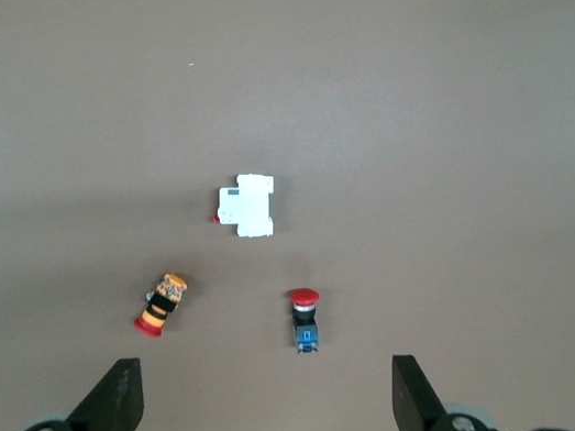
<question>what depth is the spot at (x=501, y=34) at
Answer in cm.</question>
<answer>56.1cm</answer>
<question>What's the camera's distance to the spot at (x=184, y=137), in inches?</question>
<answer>21.3in</answer>
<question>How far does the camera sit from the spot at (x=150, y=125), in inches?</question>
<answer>21.1in</answer>
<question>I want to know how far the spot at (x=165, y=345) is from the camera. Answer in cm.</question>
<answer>57.9cm</answer>
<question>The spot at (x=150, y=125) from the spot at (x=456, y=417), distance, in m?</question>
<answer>0.507m</answer>
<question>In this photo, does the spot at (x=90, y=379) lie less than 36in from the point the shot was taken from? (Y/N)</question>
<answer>Y</answer>
